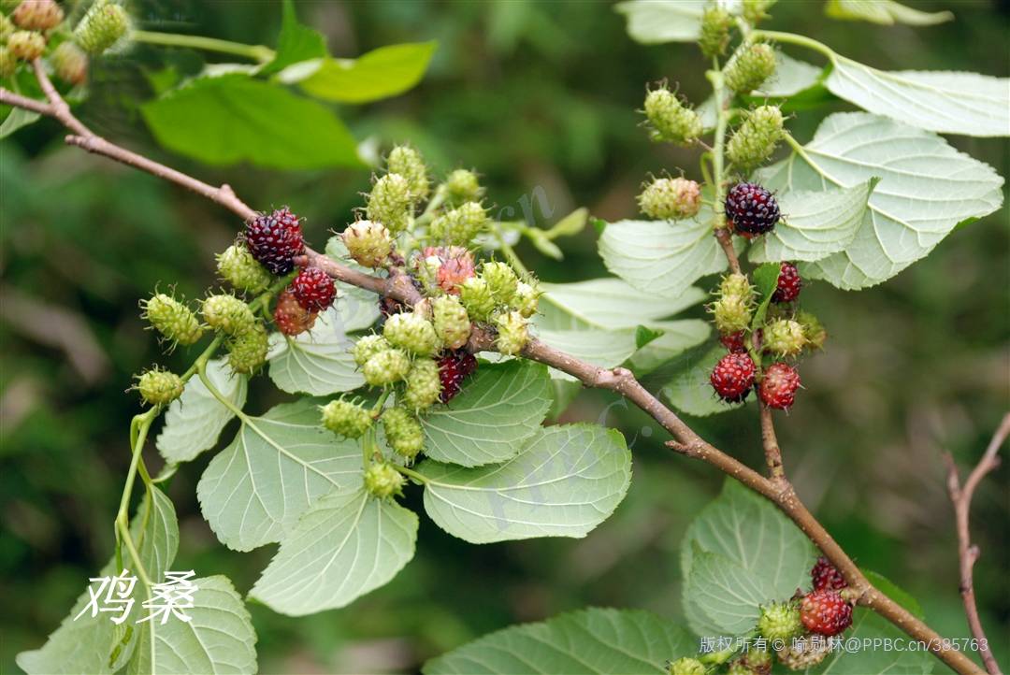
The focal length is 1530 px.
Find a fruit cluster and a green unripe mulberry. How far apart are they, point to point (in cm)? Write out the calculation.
Fruit cluster: pixel (786, 631), depth: about 27.9 cm
Green unripe mulberry: pixel (756, 137), depth: about 29.4 cm
Gap in the image plane: about 9.2 cm
Depth gap = 29.4 - 27.9 = 1.5 cm
Distance = sqrt(gap in the image plane^2 + depth gap^2) = sqrt(9.2^2 + 1.5^2) = 9.3 cm
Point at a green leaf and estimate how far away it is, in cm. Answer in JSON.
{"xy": [897, 198], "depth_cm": 30.3}
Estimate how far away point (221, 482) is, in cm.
29.0
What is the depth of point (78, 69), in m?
0.339
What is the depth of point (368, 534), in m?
0.266
